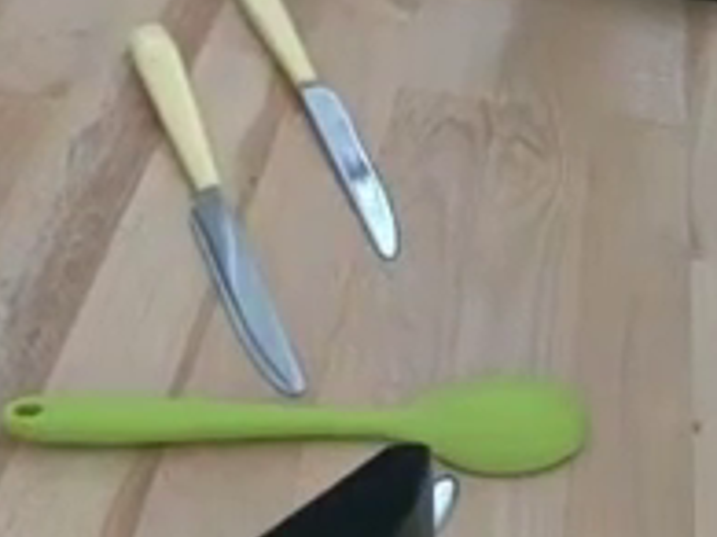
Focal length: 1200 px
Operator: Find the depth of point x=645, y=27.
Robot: Somewhere near 62.8 centimetres.
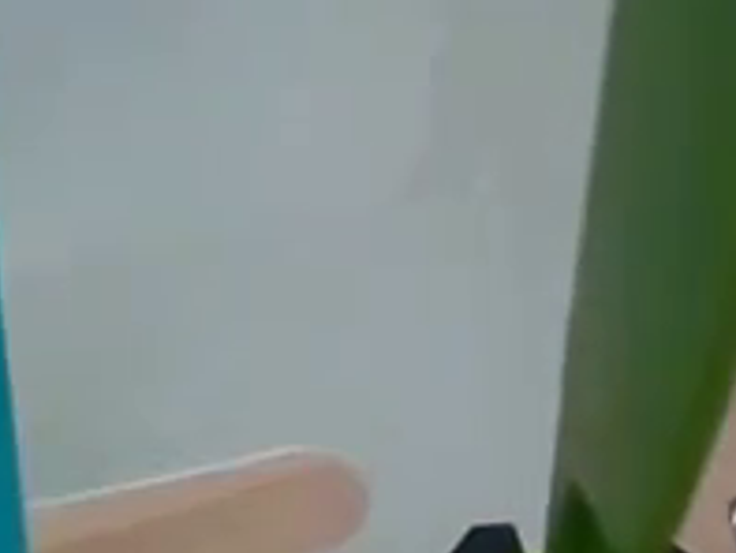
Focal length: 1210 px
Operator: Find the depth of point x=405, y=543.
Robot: Somewhere near 29.5 centimetres.
